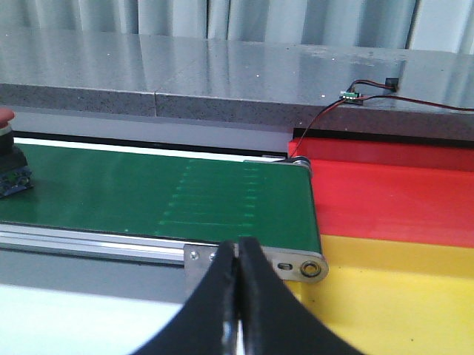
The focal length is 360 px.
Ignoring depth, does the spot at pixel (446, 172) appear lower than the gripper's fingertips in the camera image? No
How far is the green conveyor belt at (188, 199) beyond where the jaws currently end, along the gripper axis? 21.8 cm
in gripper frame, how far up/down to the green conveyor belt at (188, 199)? 7.9 cm down
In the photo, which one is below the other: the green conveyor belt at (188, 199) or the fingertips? The fingertips
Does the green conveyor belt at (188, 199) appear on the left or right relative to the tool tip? Left
